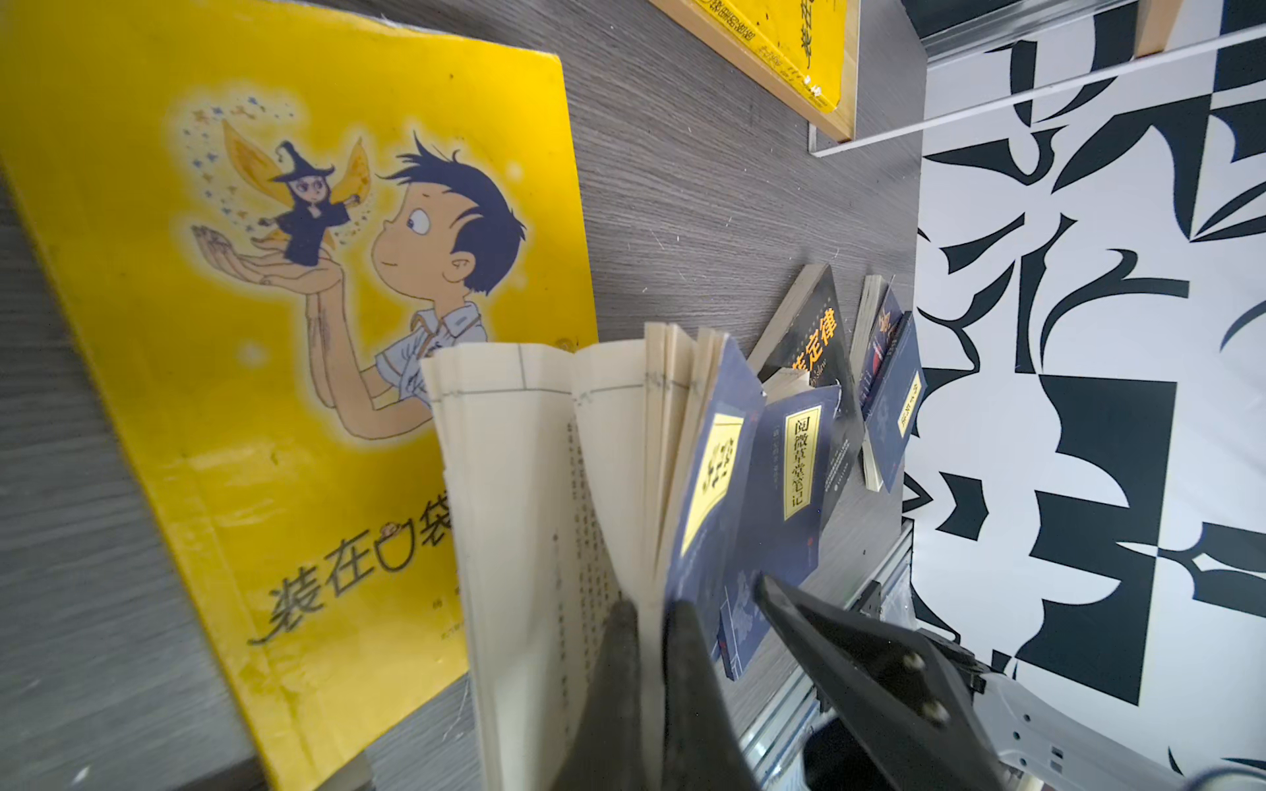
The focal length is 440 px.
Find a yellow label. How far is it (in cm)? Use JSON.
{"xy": [802, 424], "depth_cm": 32.6}
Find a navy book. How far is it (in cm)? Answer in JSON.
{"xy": [899, 391], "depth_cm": 57.0}
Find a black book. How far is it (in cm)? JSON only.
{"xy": [802, 341], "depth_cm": 37.0}
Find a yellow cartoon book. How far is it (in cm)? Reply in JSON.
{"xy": [297, 190], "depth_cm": 12.5}
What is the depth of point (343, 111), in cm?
13.0
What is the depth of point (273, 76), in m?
0.119
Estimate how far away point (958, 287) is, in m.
0.719
